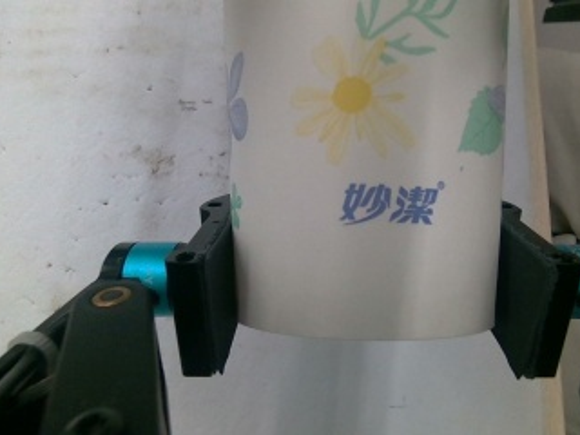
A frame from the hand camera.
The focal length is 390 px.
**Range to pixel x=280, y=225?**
61 mm

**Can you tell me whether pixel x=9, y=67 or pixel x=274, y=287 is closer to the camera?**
Pixel x=274, y=287

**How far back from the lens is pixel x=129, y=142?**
191 mm

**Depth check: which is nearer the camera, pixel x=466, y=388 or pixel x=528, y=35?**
Pixel x=466, y=388

